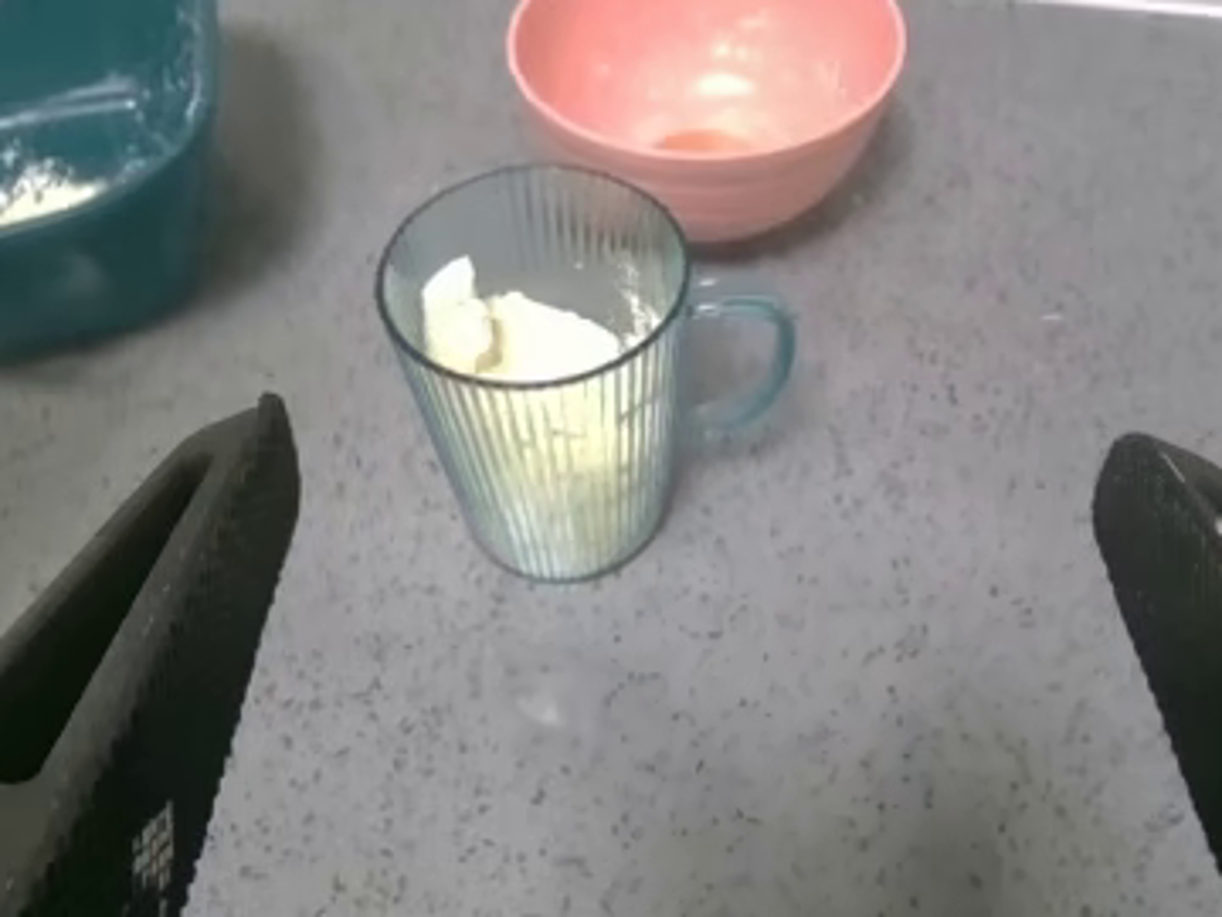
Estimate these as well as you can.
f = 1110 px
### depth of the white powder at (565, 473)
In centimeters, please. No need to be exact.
31 cm

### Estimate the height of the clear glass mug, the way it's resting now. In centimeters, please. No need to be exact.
10 cm

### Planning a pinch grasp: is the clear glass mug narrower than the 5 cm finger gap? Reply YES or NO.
NO

